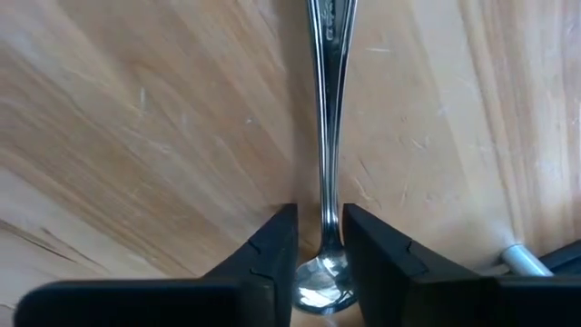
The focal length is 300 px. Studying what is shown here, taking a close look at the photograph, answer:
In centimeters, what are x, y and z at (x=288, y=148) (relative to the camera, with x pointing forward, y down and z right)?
(8.8, -0.4, -0.2)

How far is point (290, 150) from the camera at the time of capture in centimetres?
8.9

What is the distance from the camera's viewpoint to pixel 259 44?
7.2 cm

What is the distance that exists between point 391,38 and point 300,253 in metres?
0.080

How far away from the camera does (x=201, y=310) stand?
0.036 meters

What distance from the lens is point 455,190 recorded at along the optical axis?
0.112m

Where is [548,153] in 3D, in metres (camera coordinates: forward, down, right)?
(0.111, -0.004, 0.096)

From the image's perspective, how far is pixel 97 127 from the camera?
3.12 inches

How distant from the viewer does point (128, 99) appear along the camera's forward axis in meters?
0.077

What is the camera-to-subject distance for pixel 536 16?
0.083 m

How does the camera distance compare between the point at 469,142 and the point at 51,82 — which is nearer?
the point at 51,82

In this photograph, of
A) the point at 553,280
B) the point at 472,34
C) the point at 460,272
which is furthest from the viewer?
the point at 472,34

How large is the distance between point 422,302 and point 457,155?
2.61 inches

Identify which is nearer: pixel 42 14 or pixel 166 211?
pixel 42 14

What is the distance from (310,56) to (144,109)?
4.6 cm

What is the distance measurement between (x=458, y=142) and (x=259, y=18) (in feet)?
0.247

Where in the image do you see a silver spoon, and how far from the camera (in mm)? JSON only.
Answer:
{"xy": [324, 108], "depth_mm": 81}

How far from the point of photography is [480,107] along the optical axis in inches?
3.70
